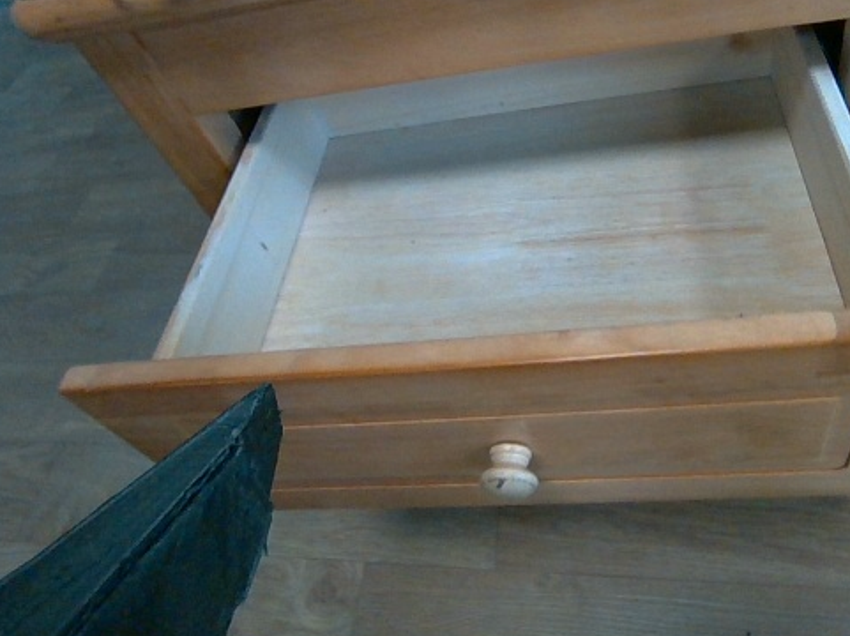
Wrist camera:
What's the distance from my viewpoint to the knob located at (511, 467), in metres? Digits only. 0.303
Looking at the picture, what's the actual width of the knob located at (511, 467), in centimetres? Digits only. 2.0
